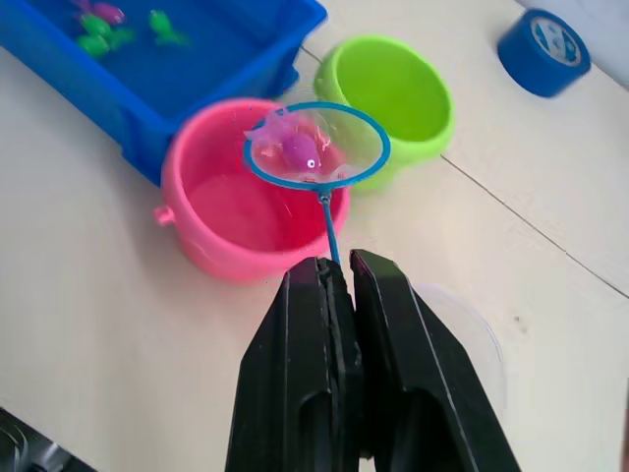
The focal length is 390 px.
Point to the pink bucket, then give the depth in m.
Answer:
(221, 216), 0.290 m

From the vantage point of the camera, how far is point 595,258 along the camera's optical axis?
427 millimetres

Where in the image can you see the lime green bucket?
[388, 92]

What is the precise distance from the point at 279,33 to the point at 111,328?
272mm

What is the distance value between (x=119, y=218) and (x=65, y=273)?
0.050 meters

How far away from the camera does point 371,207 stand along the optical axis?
34.2 cm

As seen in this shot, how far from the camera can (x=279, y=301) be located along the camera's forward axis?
71mm

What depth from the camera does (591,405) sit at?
0.358 m

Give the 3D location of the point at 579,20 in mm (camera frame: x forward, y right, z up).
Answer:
(548, 381, 309)

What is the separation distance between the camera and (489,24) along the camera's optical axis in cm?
53.6

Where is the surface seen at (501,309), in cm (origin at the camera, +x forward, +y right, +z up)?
(35.8, 17.5, -6.9)

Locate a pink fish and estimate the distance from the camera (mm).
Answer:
[301,149], 202 mm

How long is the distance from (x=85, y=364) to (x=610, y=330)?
0.478m

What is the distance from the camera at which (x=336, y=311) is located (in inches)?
2.79

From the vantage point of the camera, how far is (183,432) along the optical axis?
0.239 m

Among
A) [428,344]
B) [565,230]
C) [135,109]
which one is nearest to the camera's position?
[428,344]

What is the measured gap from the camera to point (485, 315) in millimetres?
349

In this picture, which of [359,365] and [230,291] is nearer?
[359,365]

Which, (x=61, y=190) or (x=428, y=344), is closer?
(x=428, y=344)

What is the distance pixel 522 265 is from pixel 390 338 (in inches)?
14.95
